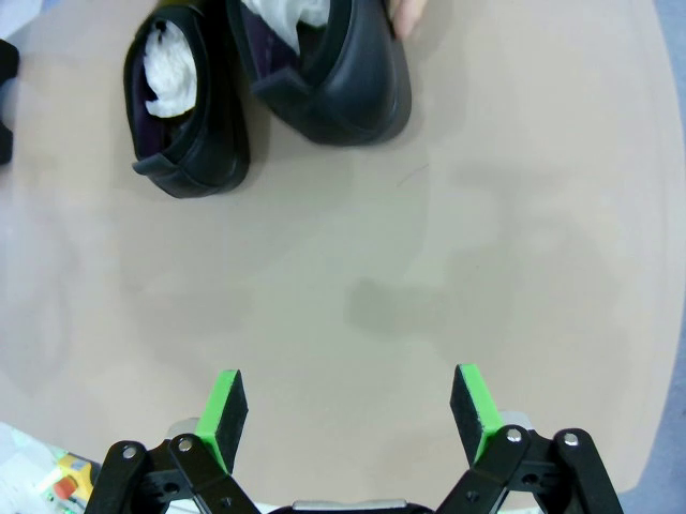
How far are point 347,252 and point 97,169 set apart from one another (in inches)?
10.29

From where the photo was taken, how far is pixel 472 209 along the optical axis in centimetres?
27.6

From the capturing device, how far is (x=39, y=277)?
0.355 meters

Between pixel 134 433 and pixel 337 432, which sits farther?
pixel 134 433

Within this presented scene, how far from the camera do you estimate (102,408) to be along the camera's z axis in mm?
363

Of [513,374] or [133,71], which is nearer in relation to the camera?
[133,71]

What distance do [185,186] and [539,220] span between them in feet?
0.841

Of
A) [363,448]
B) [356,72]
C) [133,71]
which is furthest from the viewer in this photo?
[363,448]

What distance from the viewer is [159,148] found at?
0.246 metres

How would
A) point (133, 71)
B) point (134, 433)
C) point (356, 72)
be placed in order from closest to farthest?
point (356, 72) < point (133, 71) < point (134, 433)

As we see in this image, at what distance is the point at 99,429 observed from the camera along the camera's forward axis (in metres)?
0.370

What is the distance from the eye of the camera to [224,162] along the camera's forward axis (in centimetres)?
25.3

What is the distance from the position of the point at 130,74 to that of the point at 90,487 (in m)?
0.695

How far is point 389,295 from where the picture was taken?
0.965 feet

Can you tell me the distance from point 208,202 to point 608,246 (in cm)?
32.9

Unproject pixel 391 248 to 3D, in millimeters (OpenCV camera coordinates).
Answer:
(36, -12, 289)

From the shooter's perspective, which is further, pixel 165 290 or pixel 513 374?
pixel 165 290

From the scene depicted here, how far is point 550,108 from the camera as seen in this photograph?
10.03 inches

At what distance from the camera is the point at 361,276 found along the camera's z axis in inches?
11.64

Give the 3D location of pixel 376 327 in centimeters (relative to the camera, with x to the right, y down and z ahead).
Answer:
(2.6, 4.9, 29.9)

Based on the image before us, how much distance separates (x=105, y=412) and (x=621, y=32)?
645 millimetres

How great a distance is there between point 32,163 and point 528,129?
50.7 centimetres

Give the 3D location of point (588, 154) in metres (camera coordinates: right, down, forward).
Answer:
(0.192, -0.086, 0.254)
